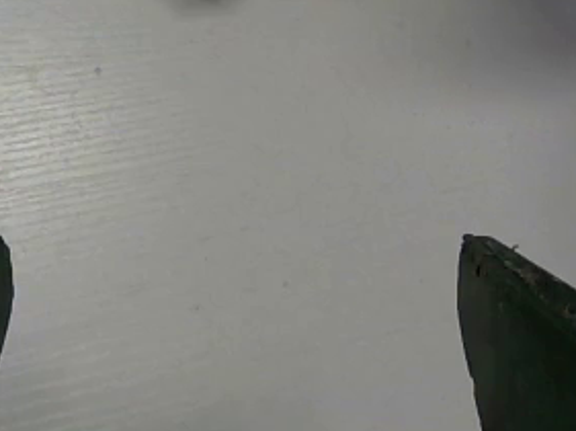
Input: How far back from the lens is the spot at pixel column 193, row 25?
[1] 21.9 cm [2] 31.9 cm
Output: [2] 31.9 cm
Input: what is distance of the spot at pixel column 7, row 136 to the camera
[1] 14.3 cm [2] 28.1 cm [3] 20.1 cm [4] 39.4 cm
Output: [2] 28.1 cm
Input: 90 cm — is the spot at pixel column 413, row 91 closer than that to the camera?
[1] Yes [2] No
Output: [1] Yes
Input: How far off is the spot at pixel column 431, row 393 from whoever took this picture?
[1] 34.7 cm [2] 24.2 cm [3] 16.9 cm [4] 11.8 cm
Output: [1] 34.7 cm
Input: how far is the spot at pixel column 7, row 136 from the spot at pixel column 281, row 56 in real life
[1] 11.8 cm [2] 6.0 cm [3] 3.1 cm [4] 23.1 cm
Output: [1] 11.8 cm
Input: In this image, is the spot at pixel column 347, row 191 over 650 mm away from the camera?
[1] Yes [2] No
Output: [2] No
